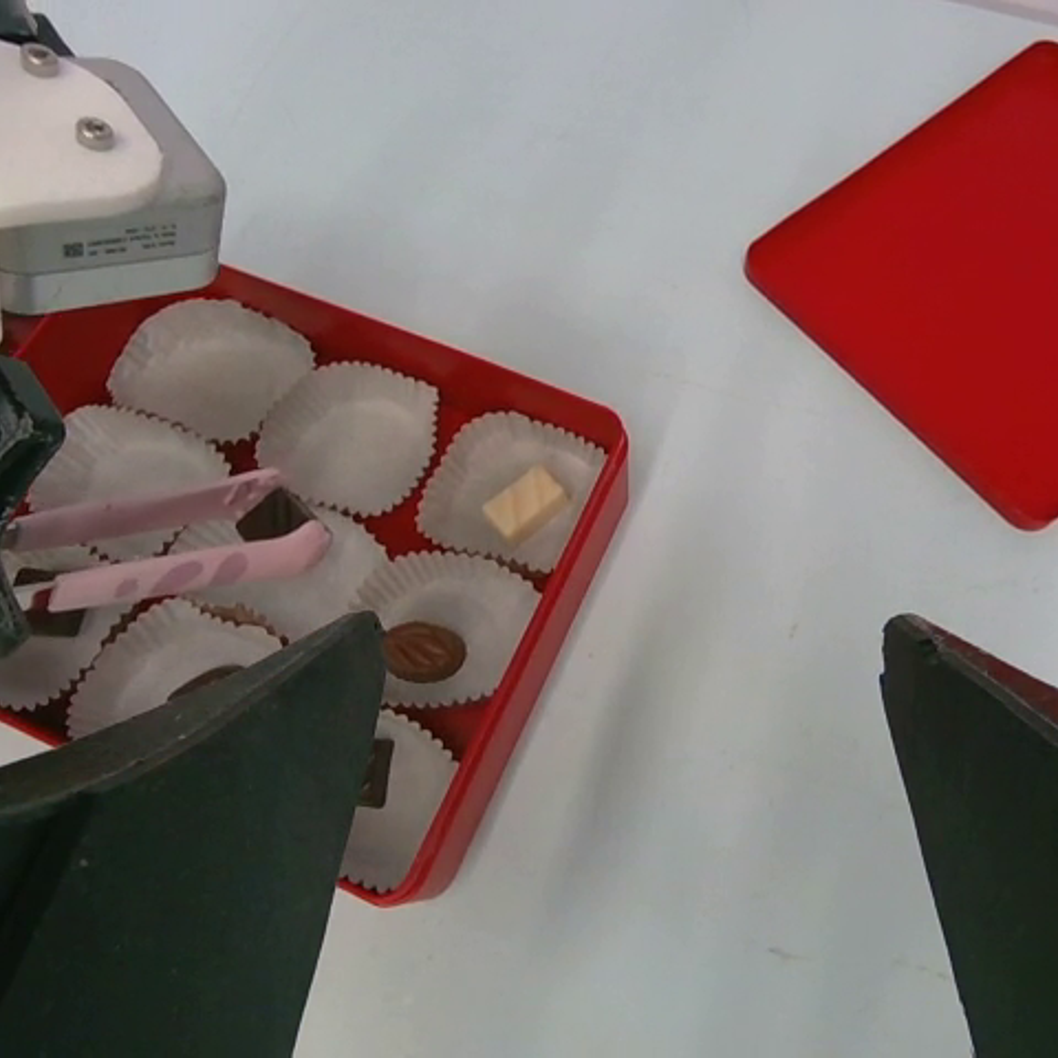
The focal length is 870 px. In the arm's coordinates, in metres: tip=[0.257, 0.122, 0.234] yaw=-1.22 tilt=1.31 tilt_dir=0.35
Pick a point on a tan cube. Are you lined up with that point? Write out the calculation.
Tan cube: at (534, 497)
Going straight down, the gripper lands at: (640, 798)
Error right in the picture ≈ -0.045 m
Error up in the picture ≈ 0.125 m
Picture right, in the arm's axes = (cos(yaw), sin(yaw)) = (cos(-1.22), sin(-1.22)) = (0.344, -0.939)
Picture up, in the arm's axes = (-sin(yaw), cos(yaw)) = (0.939, 0.344)
Move = error right × picture right + error up × picture up = -0.045 × (0.344, -0.939) + 0.125 × (0.939, 0.344) = (0.102, 0.085) m
Goal = tip + move = (0.257, 0.122) + (0.102, 0.085) = (0.359, 0.207) m
Length of the move = √(0.102² + 0.085²) = 0.133 m
Lined up (within 0.02 m)? 0.133 ≥ 0.02, so no
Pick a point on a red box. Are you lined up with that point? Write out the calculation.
Red box: at (76, 347)
Going straight down, the gripper lands at: (640, 798)
Error right in the picture ≈ -0.246 m
Error up in the picture ≈ 0.185 m
Picture right, in the arm's axes = (cos(yaw), sin(yaw)) = (cos(-1.22), sin(-1.22)) = (0.344, -0.939)
Picture up, in the arm's axes = (-sin(yaw), cos(yaw)) = (0.939, 0.344)
Move = error right × picture right + error up × picture up = -0.246 × (0.344, -0.939) + 0.185 × (0.939, 0.344) = (0.089, 0.295) m
Goal = tip + move = (0.257, 0.122) + (0.089, 0.295) = (0.346, 0.417) m
Length of the move = √(0.089² + 0.295²) = 0.308 m
Lined up (within 0.02 m)? 0.308 ≥ 0.02, so no
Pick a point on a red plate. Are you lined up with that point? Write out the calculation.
Red plate: at (1045, 265)
Going straight down, the gripper lands at: (640, 798)
Error right in the picture ≈ 0.212 m
Error up in the picture ≈ 0.262 m
Picture right, in the arm's axes = (cos(yaw), sin(yaw)) = (cos(-1.22), sin(-1.22)) = (0.344, -0.939)
Picture up, in the arm's axes = (-sin(yaw), cos(yaw)) = (0.939, 0.344)
Move = error right × picture right + error up × picture up = 0.212 × (0.344, -0.939) + 0.262 × (0.939, 0.344) = (0.319, -0.109) m
Goal = tip + move = (0.257, 0.122) + (0.319, -0.109) = (0.576, 0.013) m
Length of the move = √(0.319² + (-0.109)²) = 0.337 m
Lined up (within 0.02 m)? 0.337 ≥ 0.02, so no
